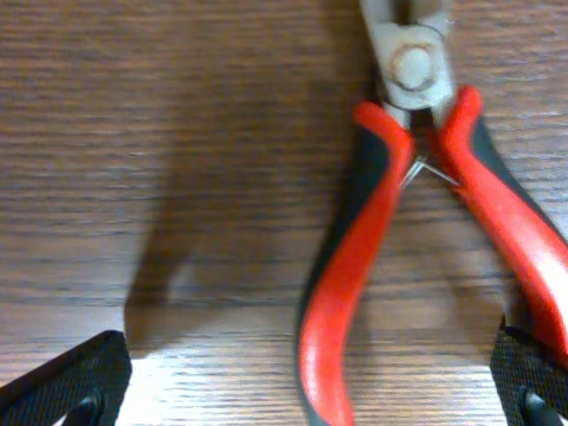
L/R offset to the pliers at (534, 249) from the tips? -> About 4.9 centimeters right, I think.
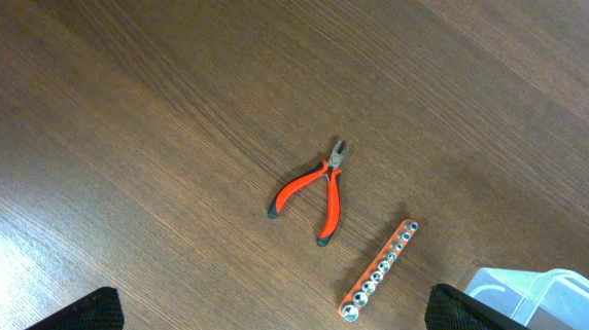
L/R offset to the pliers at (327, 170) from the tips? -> About 5.3 centimeters right, I think.
